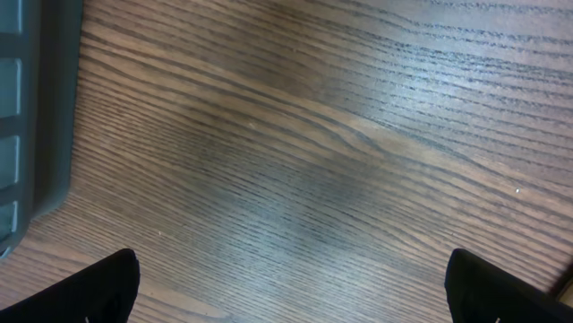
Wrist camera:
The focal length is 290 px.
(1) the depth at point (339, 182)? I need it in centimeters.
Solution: 16.9 centimeters
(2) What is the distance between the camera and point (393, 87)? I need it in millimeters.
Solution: 151 millimeters
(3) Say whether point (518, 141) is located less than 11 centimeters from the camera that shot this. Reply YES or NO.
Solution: NO
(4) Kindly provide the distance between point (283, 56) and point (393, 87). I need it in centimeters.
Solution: 6.0 centimeters
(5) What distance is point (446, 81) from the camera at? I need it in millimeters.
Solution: 146 millimeters
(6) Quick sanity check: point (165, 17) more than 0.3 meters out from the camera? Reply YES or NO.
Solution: NO
